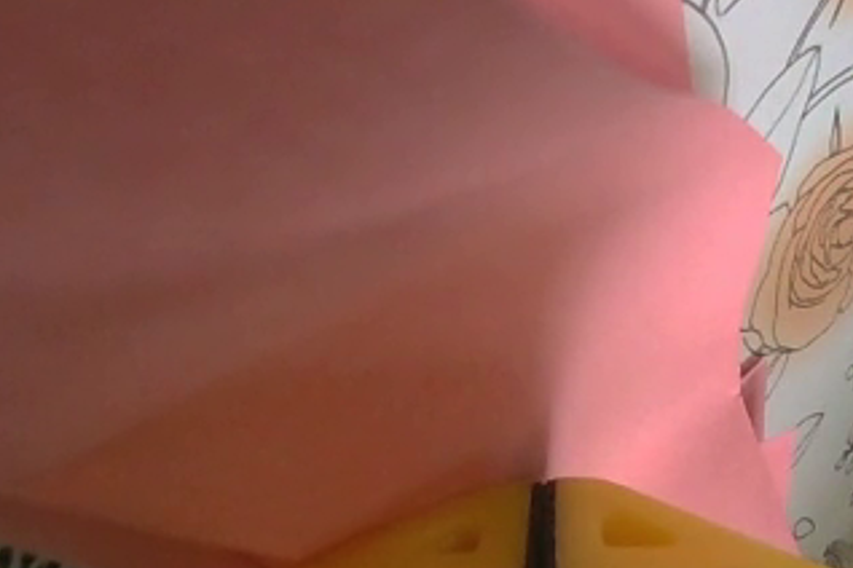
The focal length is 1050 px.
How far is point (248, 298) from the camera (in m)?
0.063
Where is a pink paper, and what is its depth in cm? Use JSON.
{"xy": [189, 170], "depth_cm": 5.8}
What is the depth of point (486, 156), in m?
0.073
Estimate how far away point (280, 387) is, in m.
0.068
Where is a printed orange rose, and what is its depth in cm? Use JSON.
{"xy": [824, 234], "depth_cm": 11.9}
